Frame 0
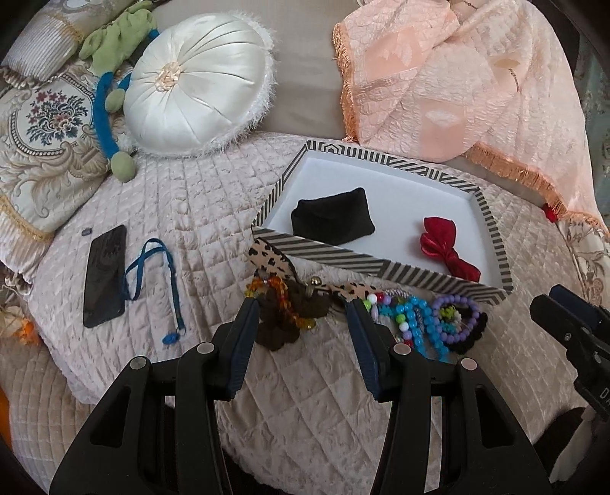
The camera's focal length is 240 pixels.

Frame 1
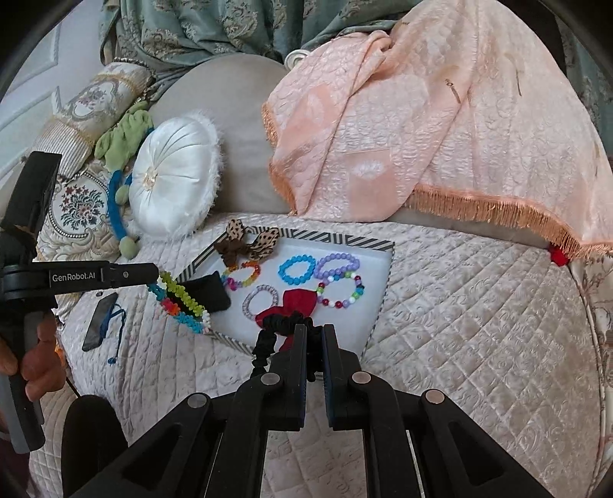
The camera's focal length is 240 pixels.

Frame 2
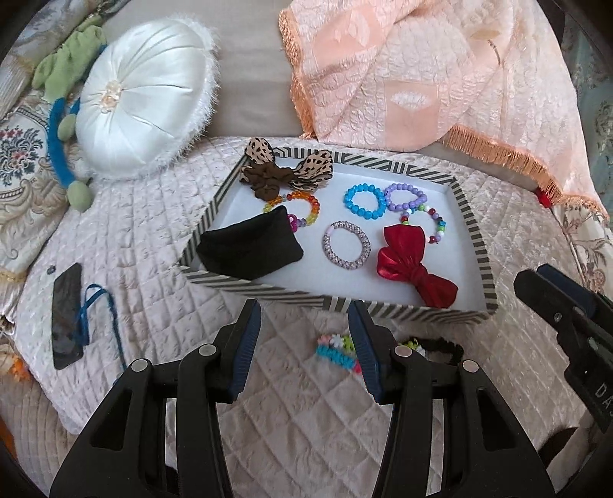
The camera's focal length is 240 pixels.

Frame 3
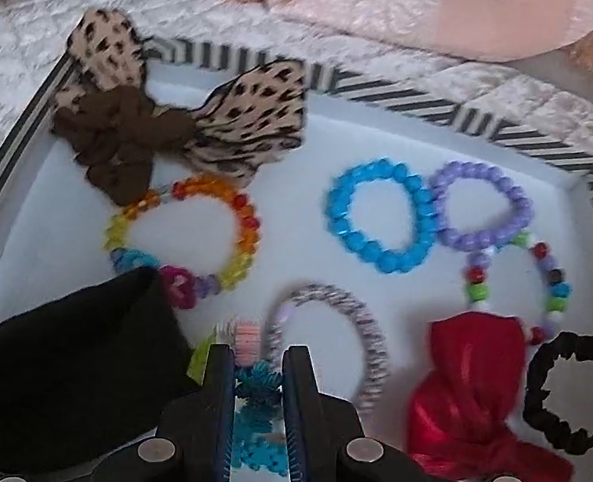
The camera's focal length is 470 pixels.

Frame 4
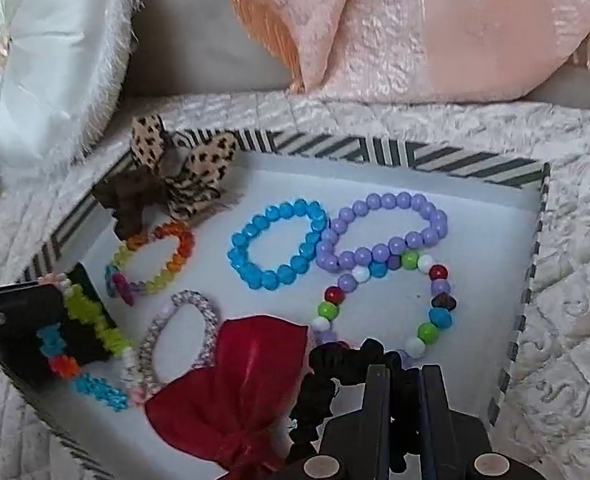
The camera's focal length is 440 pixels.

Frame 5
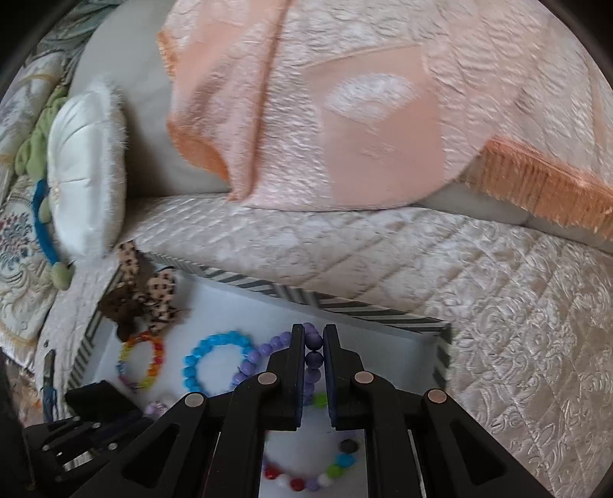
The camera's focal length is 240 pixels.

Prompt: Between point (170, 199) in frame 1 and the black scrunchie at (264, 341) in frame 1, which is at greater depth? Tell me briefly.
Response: point (170, 199) in frame 1

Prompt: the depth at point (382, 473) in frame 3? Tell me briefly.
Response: Somewhere near 7 cm.

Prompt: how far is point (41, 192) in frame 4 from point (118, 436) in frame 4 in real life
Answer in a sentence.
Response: I get 39 cm.

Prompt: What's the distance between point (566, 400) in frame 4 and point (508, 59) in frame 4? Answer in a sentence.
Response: I get 24 cm.

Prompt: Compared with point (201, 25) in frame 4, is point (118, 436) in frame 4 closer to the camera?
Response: Yes

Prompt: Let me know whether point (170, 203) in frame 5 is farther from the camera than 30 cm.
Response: Yes

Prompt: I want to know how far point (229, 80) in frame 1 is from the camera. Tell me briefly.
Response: Estimated at 46 cm.

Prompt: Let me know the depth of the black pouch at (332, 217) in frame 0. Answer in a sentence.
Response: I'd say 26 cm.

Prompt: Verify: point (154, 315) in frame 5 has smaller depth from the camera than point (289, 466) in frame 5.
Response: No

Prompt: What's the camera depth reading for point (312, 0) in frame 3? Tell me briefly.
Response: Somewhere near 33 cm.

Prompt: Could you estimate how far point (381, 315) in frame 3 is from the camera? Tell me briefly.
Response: About 21 cm.

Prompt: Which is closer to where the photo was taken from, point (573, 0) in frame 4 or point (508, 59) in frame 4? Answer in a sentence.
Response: Pretty sure it's point (573, 0) in frame 4.

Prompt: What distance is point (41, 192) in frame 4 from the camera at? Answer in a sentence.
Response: I'd say 49 cm.

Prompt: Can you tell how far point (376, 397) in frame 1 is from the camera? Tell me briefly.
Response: 7 cm.

